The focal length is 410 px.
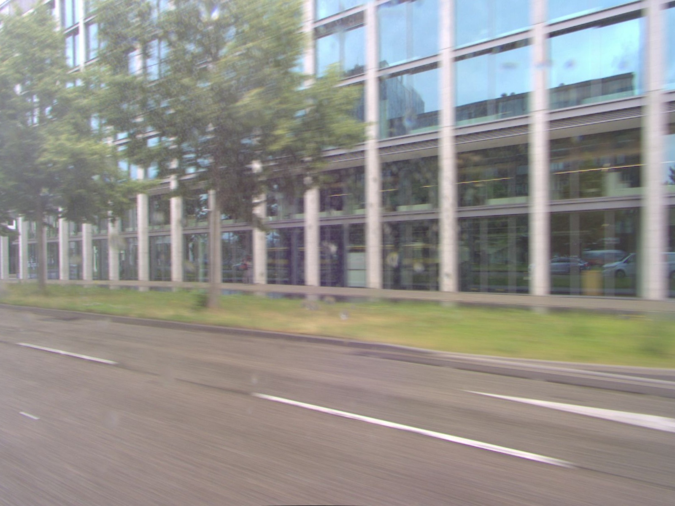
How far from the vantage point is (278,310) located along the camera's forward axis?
1283 centimetres

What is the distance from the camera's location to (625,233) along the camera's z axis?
18072 mm

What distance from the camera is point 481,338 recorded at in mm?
8097

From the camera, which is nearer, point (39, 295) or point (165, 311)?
point (165, 311)

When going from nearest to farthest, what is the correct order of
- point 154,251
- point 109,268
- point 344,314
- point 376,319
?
point 376,319 → point 344,314 → point 154,251 → point 109,268

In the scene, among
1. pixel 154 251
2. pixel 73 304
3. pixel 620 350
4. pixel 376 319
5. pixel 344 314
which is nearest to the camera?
pixel 620 350

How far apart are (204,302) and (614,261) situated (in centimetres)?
1678

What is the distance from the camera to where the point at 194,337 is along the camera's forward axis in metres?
8.33

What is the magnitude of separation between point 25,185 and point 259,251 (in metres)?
12.0

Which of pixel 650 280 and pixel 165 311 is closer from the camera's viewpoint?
pixel 165 311

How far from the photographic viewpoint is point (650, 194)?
52.6 ft

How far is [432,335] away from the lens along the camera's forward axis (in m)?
8.23

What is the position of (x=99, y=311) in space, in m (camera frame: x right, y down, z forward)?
(-6.96, 1.65, 11.66)

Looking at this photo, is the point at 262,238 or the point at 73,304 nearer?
the point at 73,304

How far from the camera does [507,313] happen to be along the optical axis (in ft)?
39.0

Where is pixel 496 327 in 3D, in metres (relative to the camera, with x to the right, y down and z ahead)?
(3.25, 1.47, 8.69)

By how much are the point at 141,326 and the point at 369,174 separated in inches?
562

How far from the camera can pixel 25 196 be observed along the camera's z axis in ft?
52.5

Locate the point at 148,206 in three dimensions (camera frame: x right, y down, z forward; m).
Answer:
(-14.29, -3.37, 30.55)

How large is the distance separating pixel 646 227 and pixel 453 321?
36.2ft

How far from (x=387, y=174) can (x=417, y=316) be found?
45.5 ft

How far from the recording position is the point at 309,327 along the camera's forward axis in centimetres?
870

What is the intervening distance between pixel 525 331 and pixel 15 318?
13.0 meters
